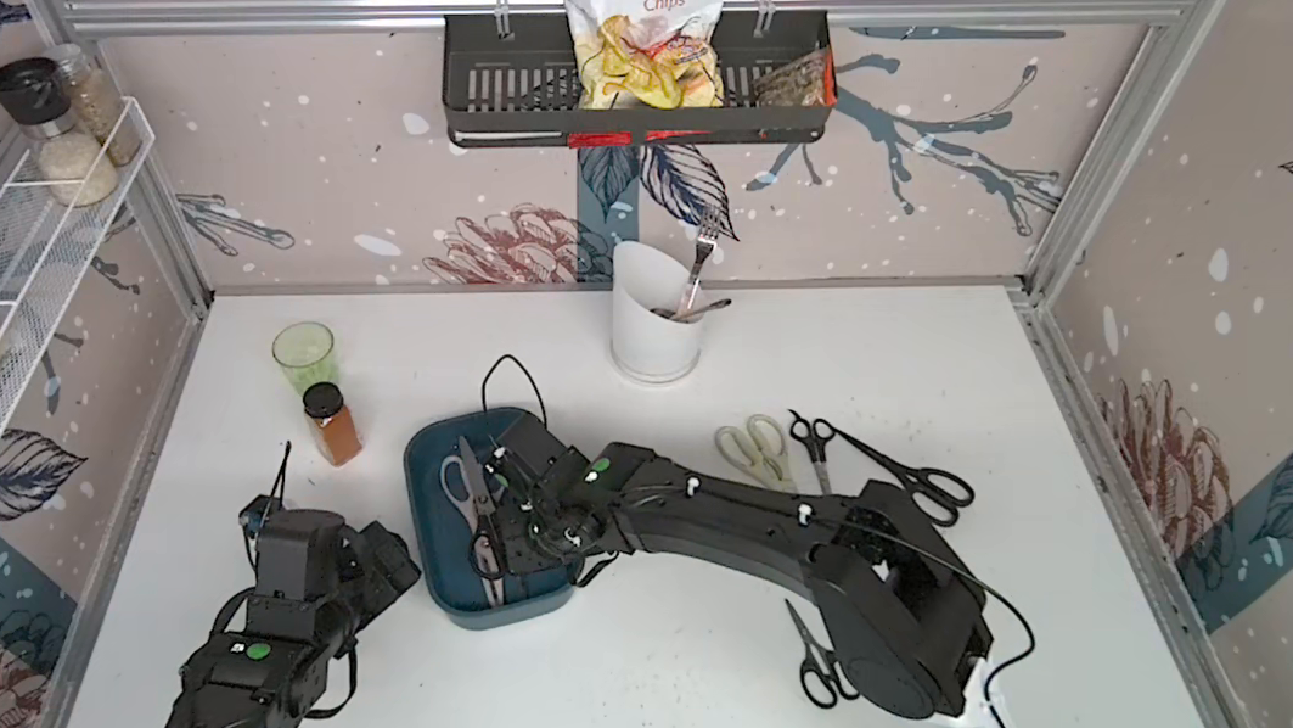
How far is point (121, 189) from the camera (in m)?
0.889
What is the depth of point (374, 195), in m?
1.179
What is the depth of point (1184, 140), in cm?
100.7
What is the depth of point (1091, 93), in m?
1.079
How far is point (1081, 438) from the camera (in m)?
1.087
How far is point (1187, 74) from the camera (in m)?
0.981
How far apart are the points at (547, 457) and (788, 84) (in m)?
0.461
